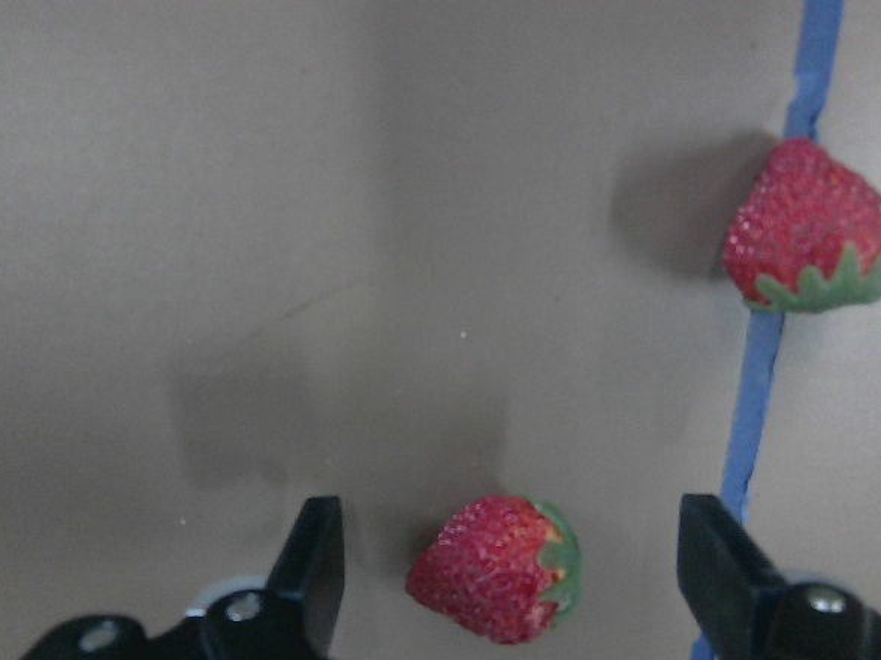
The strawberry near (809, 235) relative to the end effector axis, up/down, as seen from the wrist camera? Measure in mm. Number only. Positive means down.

-66

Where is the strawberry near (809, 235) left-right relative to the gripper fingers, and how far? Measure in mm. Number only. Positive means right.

56

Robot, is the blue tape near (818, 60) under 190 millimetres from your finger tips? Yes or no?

yes

